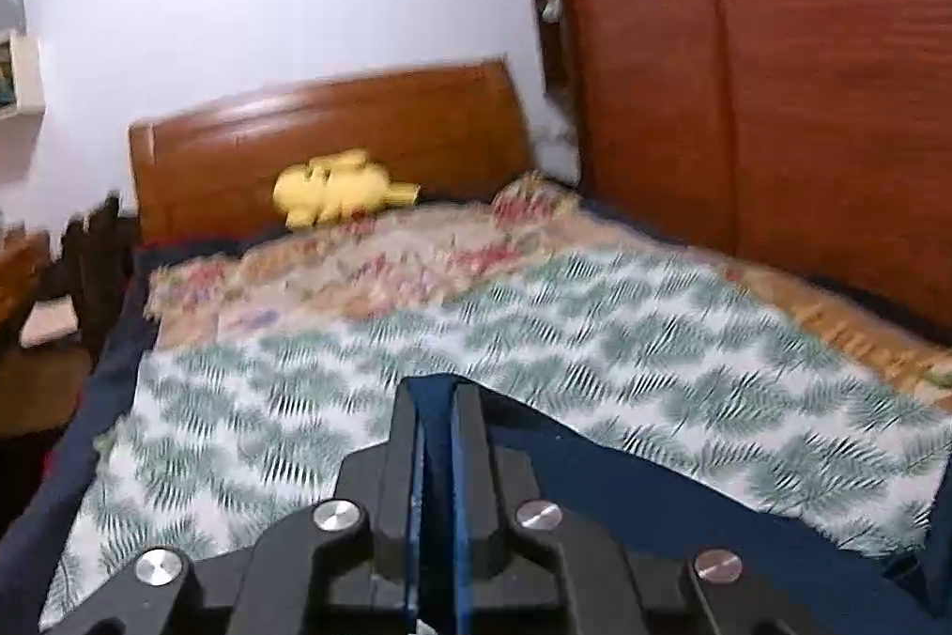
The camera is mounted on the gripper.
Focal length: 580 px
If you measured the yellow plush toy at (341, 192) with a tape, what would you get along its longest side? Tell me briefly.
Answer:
Roughly 0.40 m at its longest.
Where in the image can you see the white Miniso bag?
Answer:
I don't see any white Miniso bag in this image.
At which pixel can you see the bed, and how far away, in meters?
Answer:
(538, 342), 1.02 m
